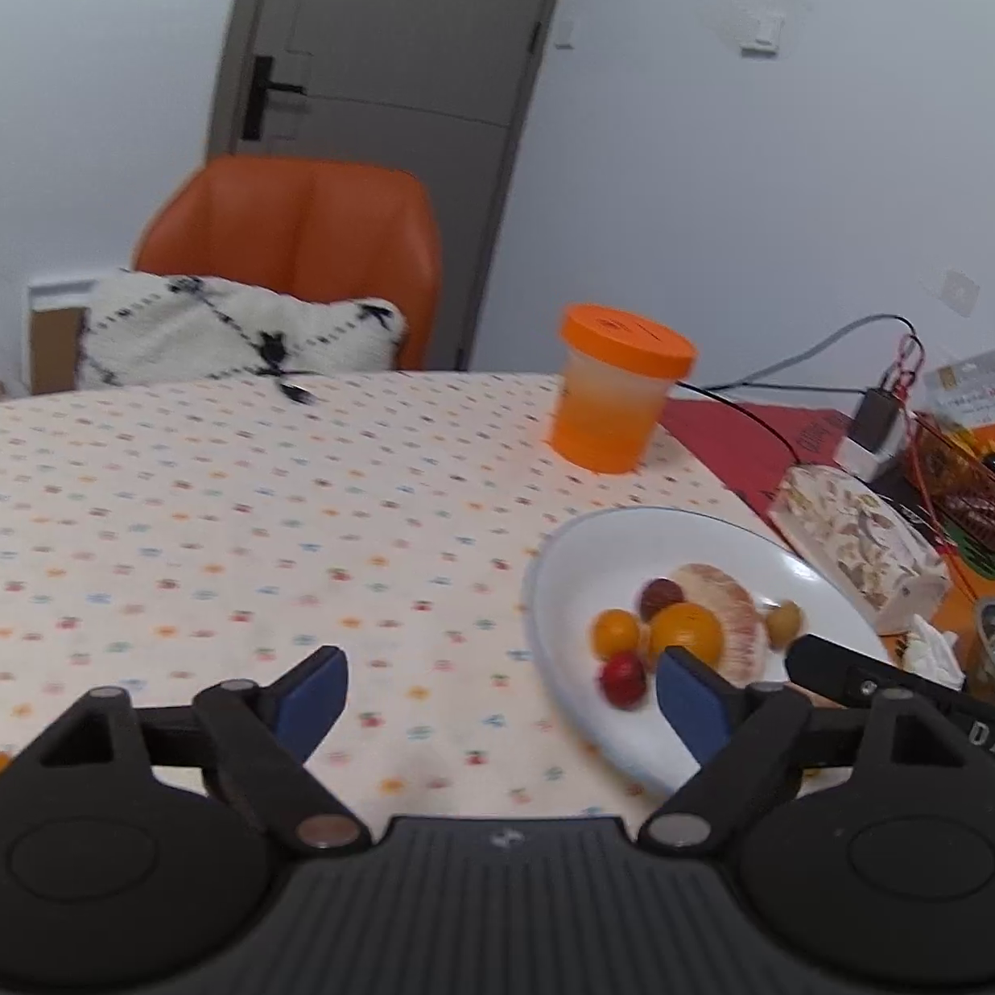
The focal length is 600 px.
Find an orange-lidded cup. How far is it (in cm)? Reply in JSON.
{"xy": [624, 366], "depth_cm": 39.2}
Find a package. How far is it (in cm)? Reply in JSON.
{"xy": [856, 540], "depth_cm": 36.1}
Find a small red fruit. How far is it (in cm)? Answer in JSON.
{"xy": [624, 686], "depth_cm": 24.7}
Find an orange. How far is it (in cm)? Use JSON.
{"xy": [687, 624], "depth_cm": 26.5}
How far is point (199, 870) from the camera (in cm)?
4.8
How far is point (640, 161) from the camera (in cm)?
113.7
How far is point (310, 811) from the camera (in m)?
0.063
